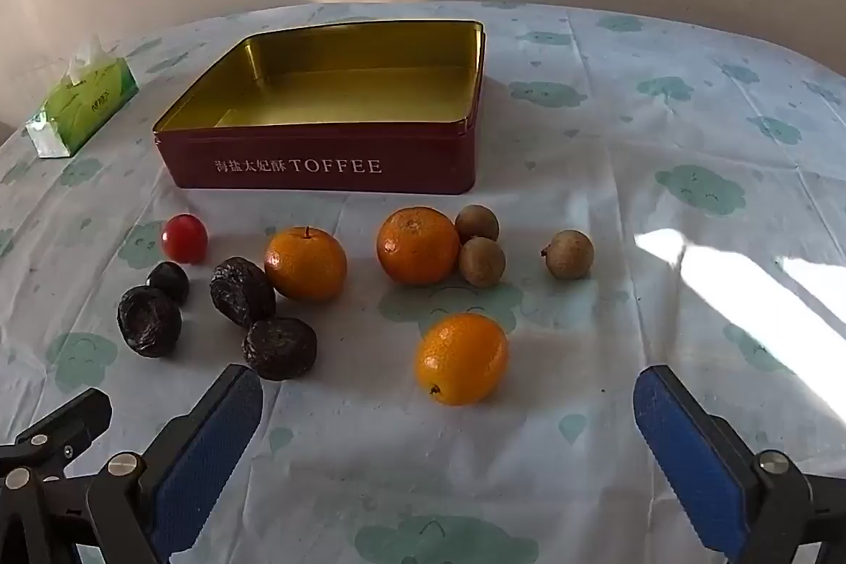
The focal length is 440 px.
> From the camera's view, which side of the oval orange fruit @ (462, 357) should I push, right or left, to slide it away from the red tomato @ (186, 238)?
Left
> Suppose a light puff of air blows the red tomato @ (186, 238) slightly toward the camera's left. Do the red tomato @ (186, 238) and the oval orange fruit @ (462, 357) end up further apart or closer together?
Further apart
